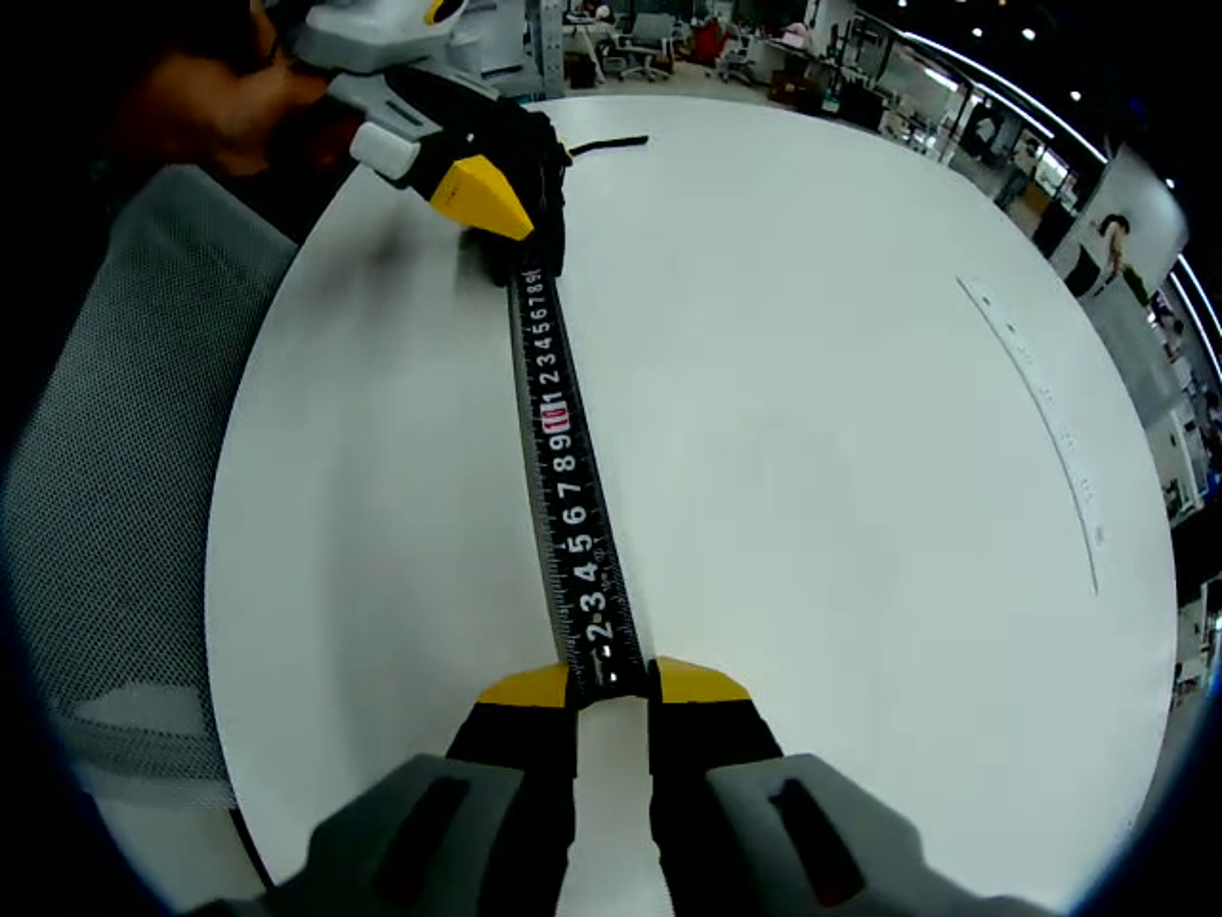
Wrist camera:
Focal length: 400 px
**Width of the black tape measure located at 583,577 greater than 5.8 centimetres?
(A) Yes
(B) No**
B

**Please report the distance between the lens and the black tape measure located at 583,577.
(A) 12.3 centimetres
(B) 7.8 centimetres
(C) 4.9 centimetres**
A

